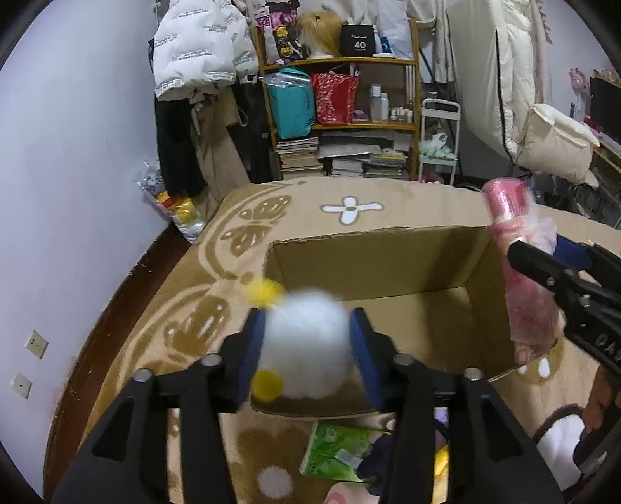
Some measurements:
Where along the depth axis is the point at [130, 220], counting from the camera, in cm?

89.8 cm.

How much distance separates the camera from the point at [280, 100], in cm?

85.5 cm.

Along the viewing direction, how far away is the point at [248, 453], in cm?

16.6 cm.

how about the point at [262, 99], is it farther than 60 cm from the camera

Yes.

